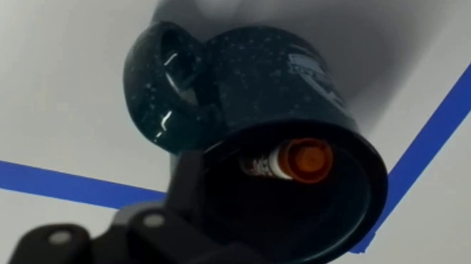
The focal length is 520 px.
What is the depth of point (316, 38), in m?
0.292
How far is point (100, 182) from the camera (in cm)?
34.1
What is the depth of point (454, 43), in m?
0.305
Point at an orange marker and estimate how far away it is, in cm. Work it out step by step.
Position in the image: (301, 159)
Opposite edges: (286, 141), (286, 178)
Apparent size = 178 - 141 = 37 px
True size ≈ 1.5 cm
Depth = focal length * true size / apparent size = 520 * 1.5 / 37 = 21.1 cm
